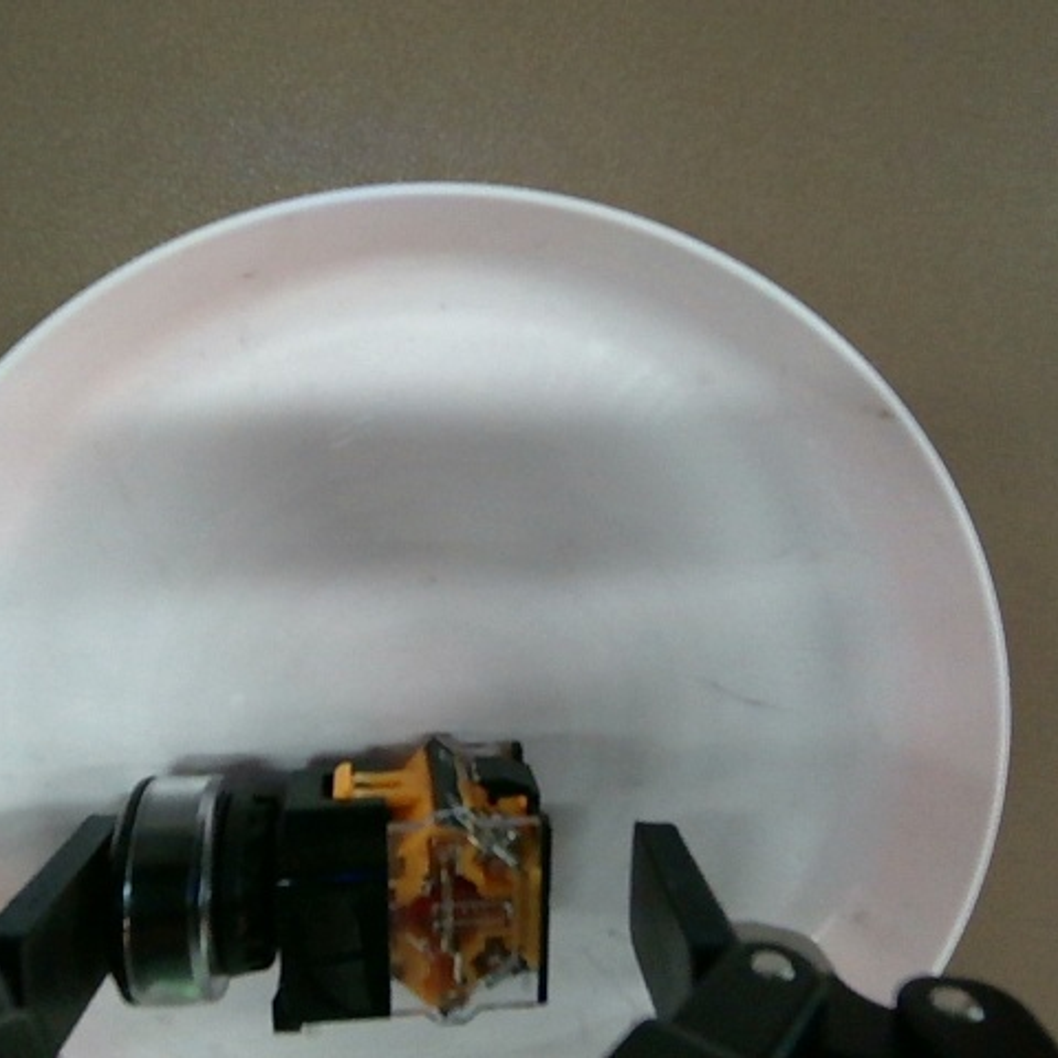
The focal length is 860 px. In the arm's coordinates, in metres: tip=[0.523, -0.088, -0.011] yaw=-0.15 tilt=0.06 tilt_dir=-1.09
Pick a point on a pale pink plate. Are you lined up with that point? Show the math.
Pale pink plate: pixel (397, 483)
Where the gripper would land: (389, 843)
Gap right in the picture ~ 0.004 m
Gap up in the picture ~ 0.070 m
Picture right, in the arm's axes = (cos(yaw), sin(yaw)) = (cos(-0.15), sin(-0.15)) = (0.989, -0.149)
Picture up, in the arm's axes = (-sin(yaw), cos(yaw)) = (0.149, 0.989)
Move = gap right * picture right + gap up * picture up = 0.004 * (0.989, -0.149) + 0.070 * (0.149, 0.989) = (0.014, 0.069) m
Target = tip + move = (0.523, -0.088) + (0.014, 0.069) = (0.537, -0.019) m
Distance to move = sqrt(0.014**2 + 0.069**2) = 0.070 m
Lined up (within 0.02 m)? 0.070 >= 0.02, so no
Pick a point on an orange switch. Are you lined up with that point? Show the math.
Orange switch: pixel (397, 891)
Where the gripper would land: (389, 843)
Gap right in the picture ~ 0.002 m
Gap up in the picture ~ 0.011 m, ignoring height (the point only appears below the landing spot because of the viewpoint)
Picture right, in the arm's axes = (cos(yaw), sin(yaw)) = (cos(-0.15), sin(-0.15)) = (0.989, -0.149)
Picture up, in the arm's axes = (-sin(yaw), cos(yaw)) = (0.149, 0.989)
Move = gap right * picture right + gap up * picture up = 0.002 * (0.989, -0.149) + 0.011 * (0.149, 0.989) = (0.004, 0.011) m
Target = tip + move = (0.523, -0.088) + (0.004, 0.011) = (0.527, -0.077) m
Distance to move = sqrt(0.004**2 + 0.011**2) = 0.012 m
Lined up (within 0.02 m)? 0.012 < 0.02, so yes
